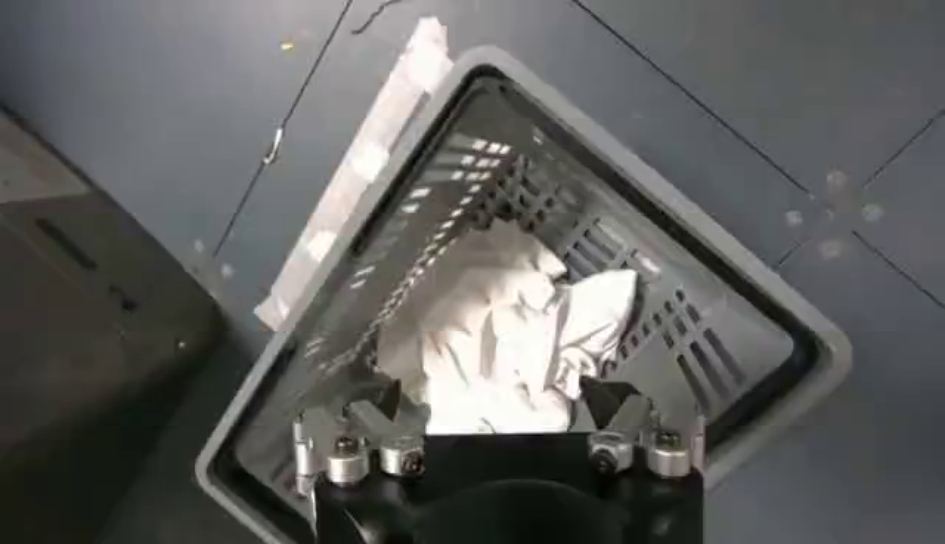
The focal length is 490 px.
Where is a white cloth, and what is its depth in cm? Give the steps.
Position in the image: (496, 334)
Edge pixels: (403, 303), (593, 376)
Span in pixels = sqrt((593 - 403)**2 + (376 - 303)**2) = 204 px
True span ~ 21.7 cm
Depth = focal length * true span / span in pixels = 490 * 21.7 / 204 = 52.1 cm
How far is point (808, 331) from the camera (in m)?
0.281
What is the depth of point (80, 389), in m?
0.481
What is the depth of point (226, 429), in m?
0.404
